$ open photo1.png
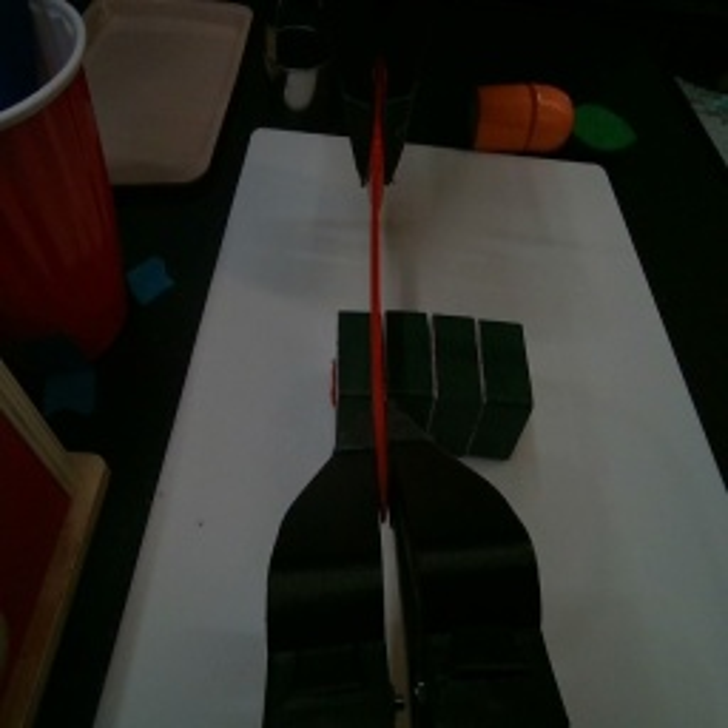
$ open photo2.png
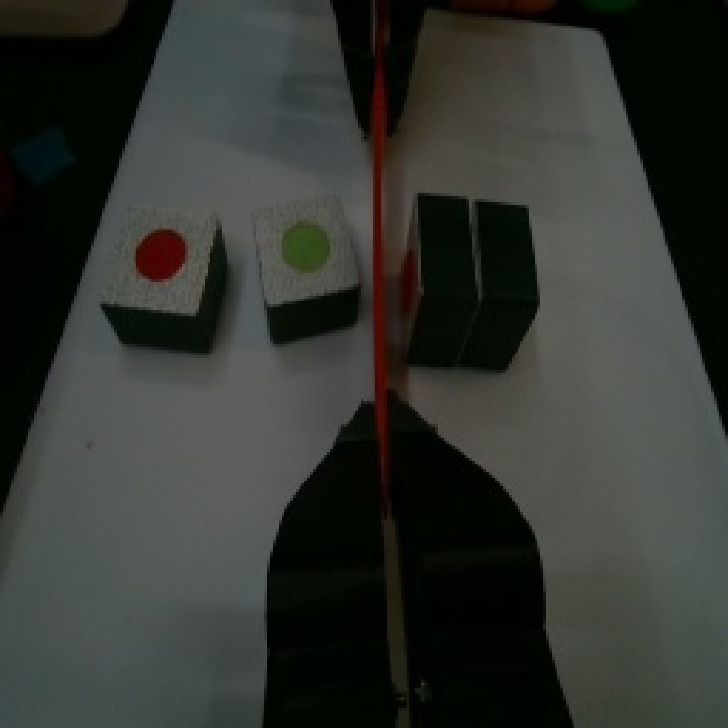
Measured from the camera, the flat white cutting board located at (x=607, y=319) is 19.7 centimeters away.
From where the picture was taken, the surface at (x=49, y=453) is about 15.6 centimeters away.
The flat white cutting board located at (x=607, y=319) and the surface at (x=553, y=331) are 2.8 centimeters apart.
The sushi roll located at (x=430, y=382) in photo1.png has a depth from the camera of 18.0 centimeters.
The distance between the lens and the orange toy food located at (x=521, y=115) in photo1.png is 33.3 centimeters.
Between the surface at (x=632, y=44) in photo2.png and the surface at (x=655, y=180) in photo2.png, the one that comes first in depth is the surface at (x=655, y=180) in photo2.png.
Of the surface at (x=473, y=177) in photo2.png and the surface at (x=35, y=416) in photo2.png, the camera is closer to the surface at (x=35, y=416) in photo2.png.
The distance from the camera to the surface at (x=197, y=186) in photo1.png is 30.7 centimeters.
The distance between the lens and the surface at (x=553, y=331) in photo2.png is 19.2 centimeters.
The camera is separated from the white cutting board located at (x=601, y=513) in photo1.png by 20.3 centimeters.
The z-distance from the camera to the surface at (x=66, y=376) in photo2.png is 16.8 centimeters.
